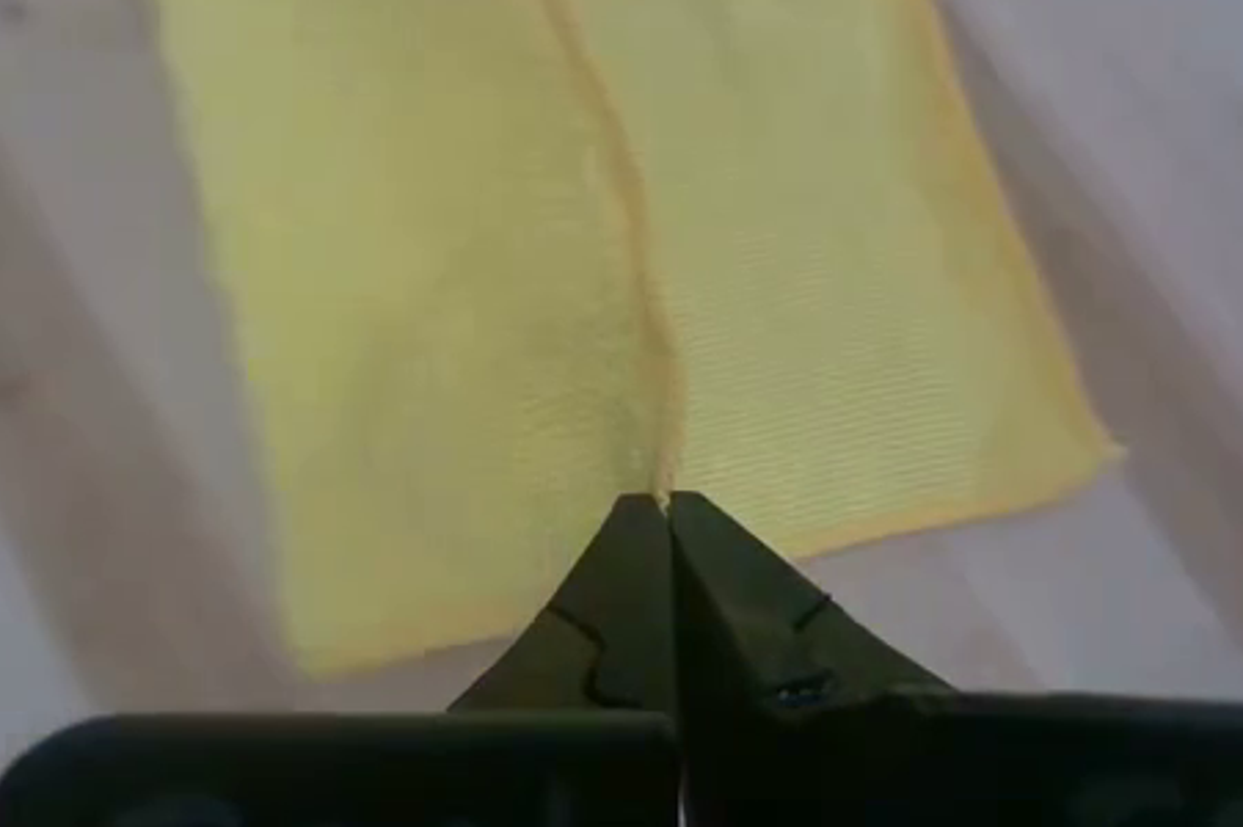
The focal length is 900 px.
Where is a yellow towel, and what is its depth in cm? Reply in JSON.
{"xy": [621, 260], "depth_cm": 20.8}
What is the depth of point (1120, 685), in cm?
19.8
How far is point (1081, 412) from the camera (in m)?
0.208
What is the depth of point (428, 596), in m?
0.196
